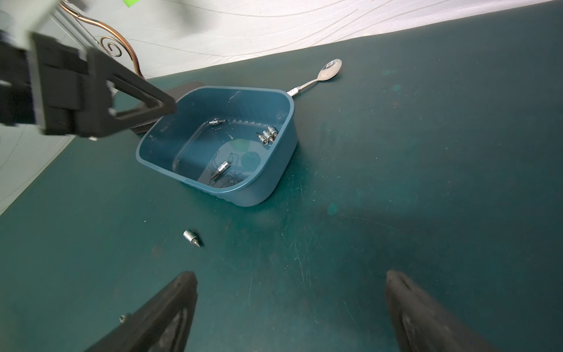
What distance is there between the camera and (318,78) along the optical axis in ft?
1.279

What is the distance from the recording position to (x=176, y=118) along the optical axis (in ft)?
1.184

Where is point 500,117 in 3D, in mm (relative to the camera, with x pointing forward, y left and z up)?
(251, -275, 66)

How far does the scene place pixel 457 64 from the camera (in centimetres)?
32.0

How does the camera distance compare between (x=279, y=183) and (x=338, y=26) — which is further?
(x=338, y=26)

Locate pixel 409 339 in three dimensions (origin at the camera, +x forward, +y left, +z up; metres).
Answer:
(0.080, -0.051, -0.063)

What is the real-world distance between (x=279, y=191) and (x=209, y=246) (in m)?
0.115

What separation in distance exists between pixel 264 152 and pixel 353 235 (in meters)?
0.177

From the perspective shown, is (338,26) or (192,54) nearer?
(338,26)

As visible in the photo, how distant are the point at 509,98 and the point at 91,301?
0.611 m

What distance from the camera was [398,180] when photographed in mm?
241

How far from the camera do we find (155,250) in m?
0.280

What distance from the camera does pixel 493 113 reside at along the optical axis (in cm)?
25.6

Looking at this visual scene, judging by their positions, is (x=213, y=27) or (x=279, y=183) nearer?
(x=279, y=183)

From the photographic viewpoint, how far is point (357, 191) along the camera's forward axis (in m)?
0.248

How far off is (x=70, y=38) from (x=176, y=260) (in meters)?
0.688

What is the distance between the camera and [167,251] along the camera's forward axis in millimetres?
273
